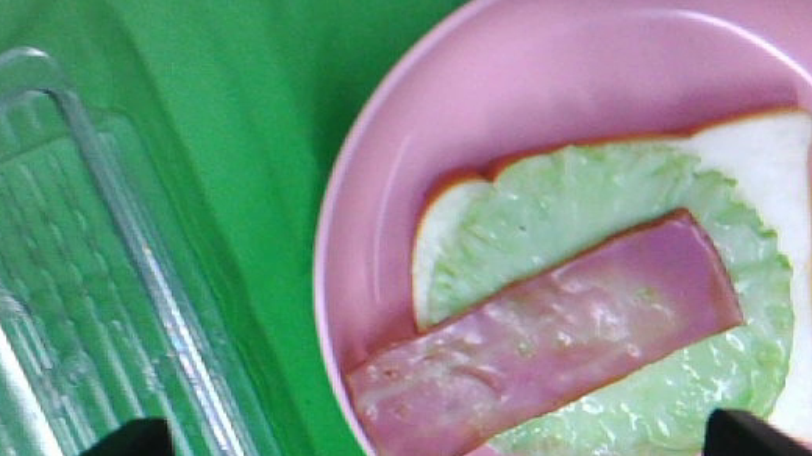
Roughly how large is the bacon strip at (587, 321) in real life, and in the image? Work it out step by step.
True size ≈ 12.7 cm
Endpoints: (364, 428), (719, 259)
Apparent size = √((719 - 364)² + (428 - 259)²) = 393 px
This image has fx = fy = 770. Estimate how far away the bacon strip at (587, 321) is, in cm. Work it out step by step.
Depth = focal length × true size / apparent size = 770 × 12.7 / 393 = 24.9 cm
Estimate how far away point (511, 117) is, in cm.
25.7
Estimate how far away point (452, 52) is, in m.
0.24
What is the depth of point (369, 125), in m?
0.24
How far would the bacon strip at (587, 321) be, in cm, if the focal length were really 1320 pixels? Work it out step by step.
Depth = focal length × true size / apparent size = 1320 × 12.7 / 393 = 42.7 cm
